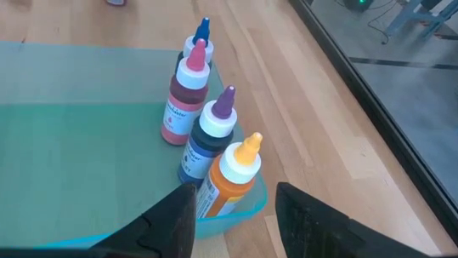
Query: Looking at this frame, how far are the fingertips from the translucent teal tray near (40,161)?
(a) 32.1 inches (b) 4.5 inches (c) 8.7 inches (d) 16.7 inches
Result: (c) 8.7 inches
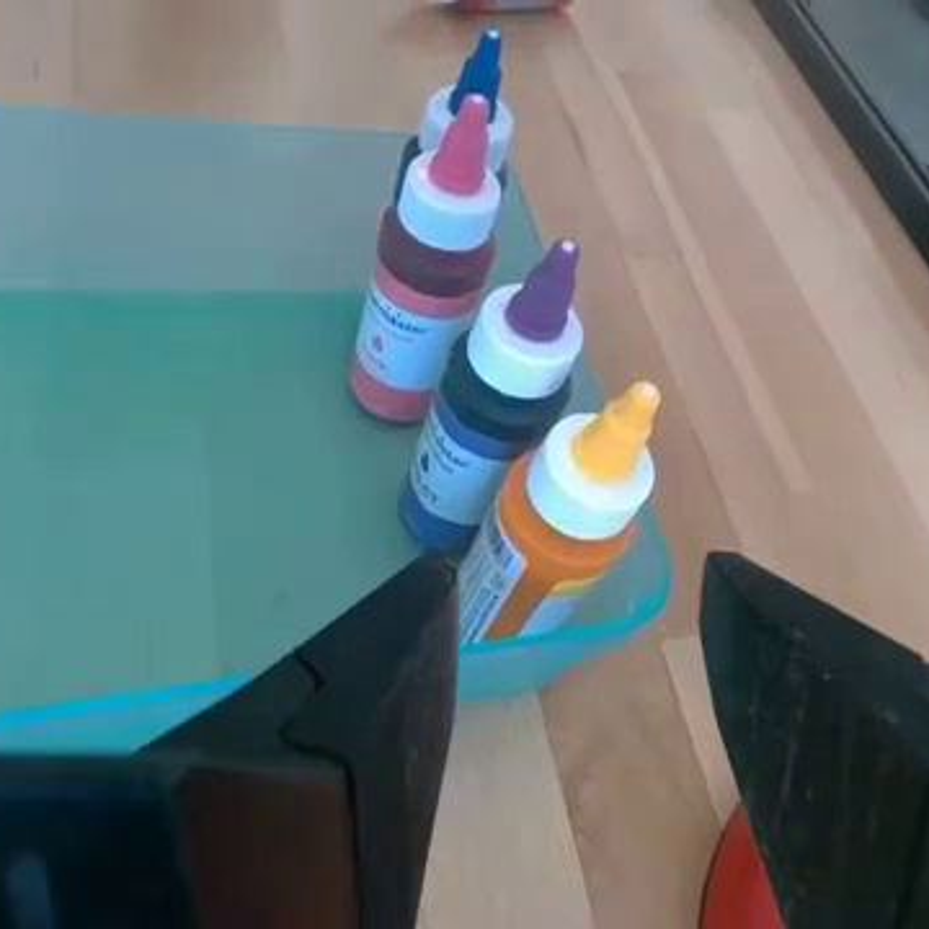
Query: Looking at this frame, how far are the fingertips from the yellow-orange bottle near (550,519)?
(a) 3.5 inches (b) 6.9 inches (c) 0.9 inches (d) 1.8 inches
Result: (a) 3.5 inches
